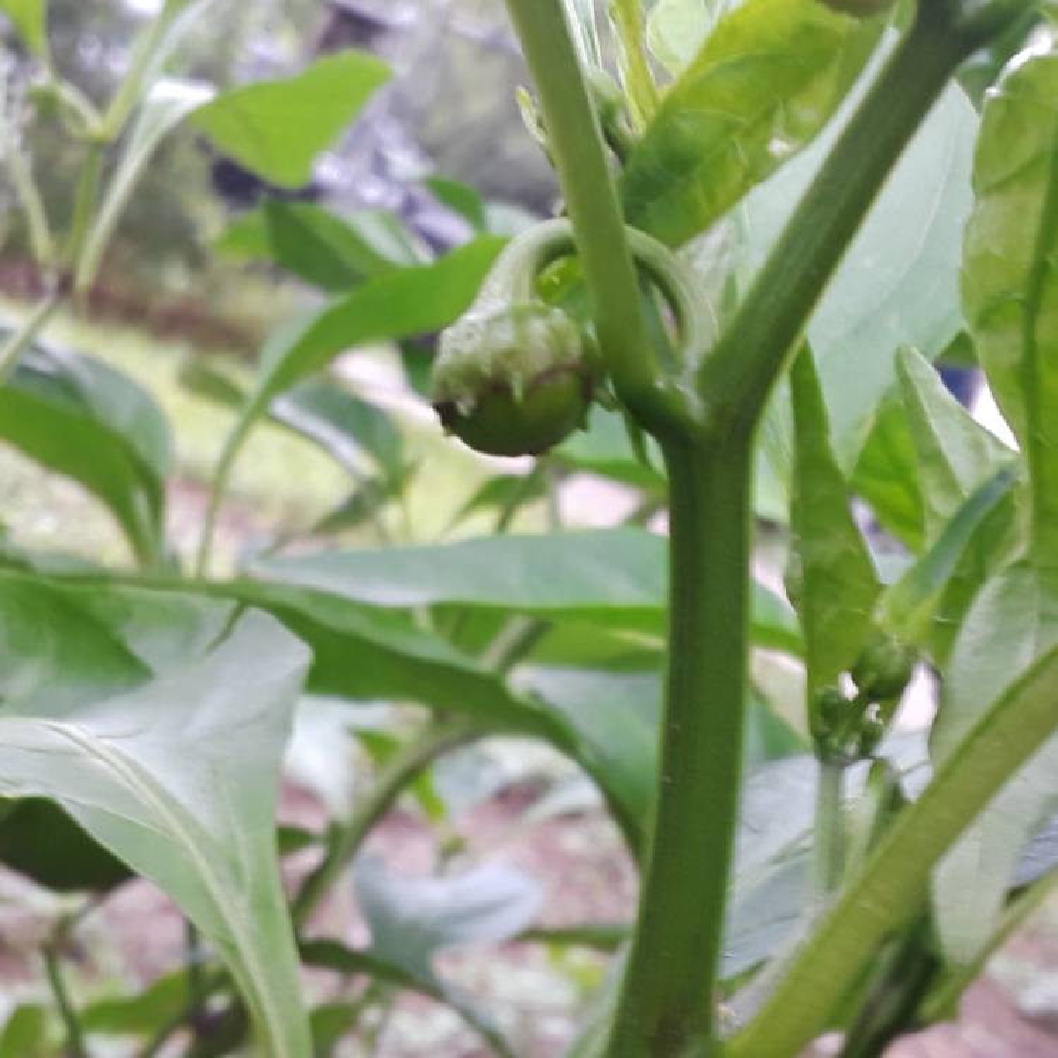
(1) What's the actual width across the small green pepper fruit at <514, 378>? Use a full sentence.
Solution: The small green pepper fruit at <514, 378> is roughly 1.5 centimetres across.
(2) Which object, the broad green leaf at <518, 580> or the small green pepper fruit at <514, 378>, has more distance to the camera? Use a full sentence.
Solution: Of the two, the broad green leaf at <518, 580> and the small green pepper fruit at <514, 378>, the farther is the broad green leaf.
